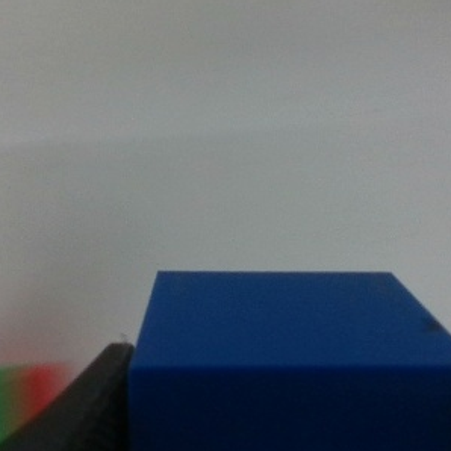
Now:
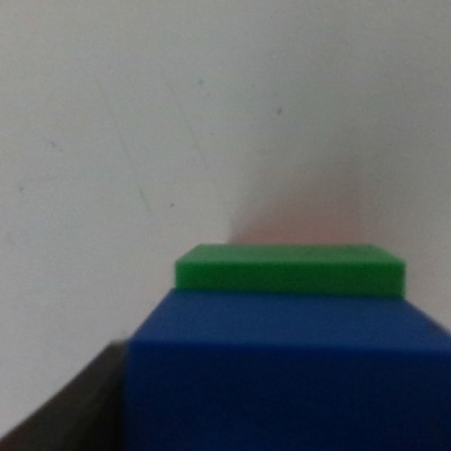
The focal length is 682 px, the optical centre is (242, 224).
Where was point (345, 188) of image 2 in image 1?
[51, 320]
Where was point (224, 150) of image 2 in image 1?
out of view
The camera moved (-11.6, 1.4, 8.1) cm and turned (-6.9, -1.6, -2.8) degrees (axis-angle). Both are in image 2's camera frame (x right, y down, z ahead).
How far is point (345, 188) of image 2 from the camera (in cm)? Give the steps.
Match in image 1: (51, 320)
Lens distortion: small
With the camera's turn undone = (51, 320) rotated by (6.9, 1.6, 2.8) degrees = (71, 228)
Disparity in x = 71 − 345 = -274 px
Pixels from centre = 71 − 242 = -171 px
Depth = (focal length × move right − pixels from centre × move ahead) ÷ disparity = (682 × (-11.6) − (-171) × 8.1) ÷ (-274) = (-7911.2 − (-1385.1)) ÷ (-274) = -6526.1 ÷ (-274) = 23.8 cm
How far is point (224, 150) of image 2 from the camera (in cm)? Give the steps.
Match in image 1: out of view, so can't triangulate
Estimated depth ≈ 23.8 cm
